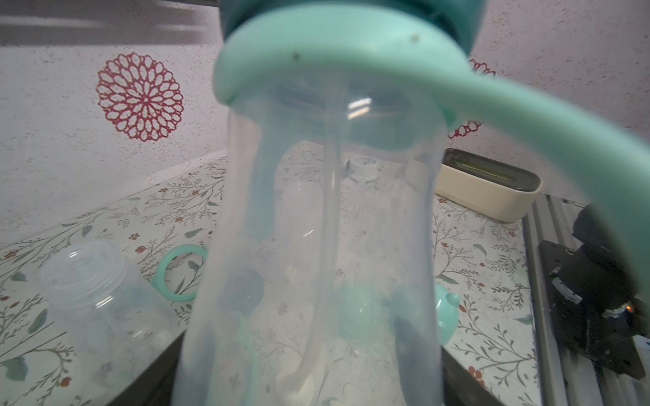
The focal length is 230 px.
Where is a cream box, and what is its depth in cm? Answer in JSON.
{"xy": [489, 186], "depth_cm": 43.4}
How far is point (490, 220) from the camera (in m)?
0.45
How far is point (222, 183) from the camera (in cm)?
54.1
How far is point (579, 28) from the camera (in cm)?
40.4
